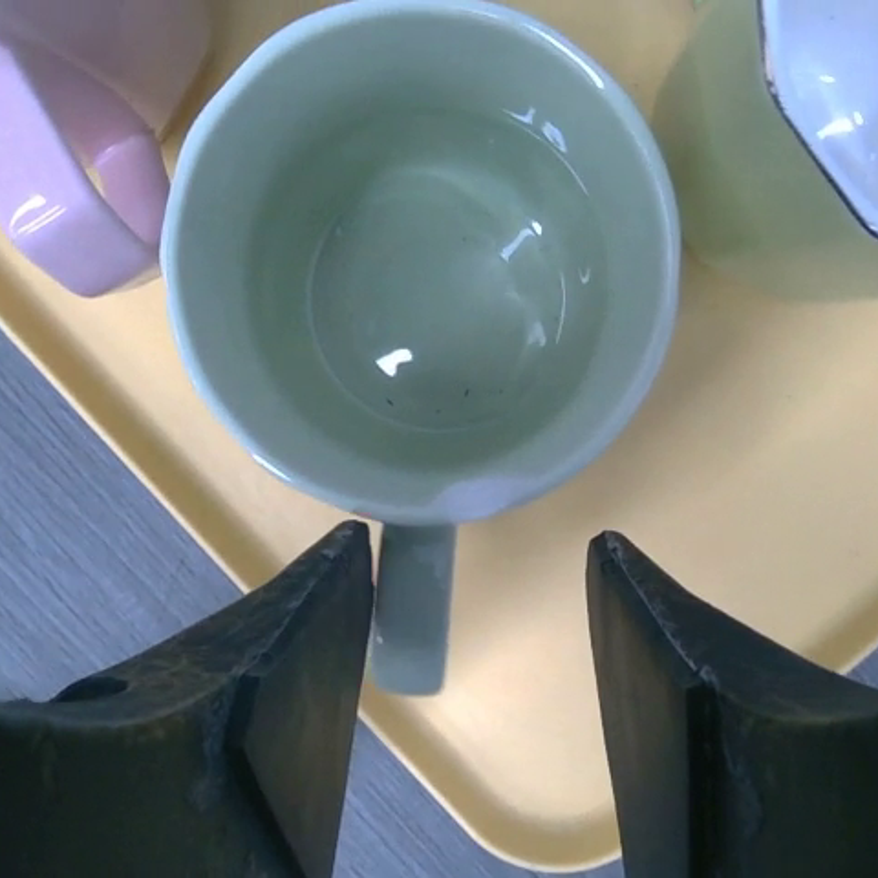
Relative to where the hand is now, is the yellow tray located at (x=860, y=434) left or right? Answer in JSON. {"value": "right"}
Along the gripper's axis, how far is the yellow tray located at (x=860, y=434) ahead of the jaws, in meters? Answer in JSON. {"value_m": 0.066}
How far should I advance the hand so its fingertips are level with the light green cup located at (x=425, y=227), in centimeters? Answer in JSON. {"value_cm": 6.2}
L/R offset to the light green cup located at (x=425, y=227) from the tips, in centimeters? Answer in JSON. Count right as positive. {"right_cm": -1.1}
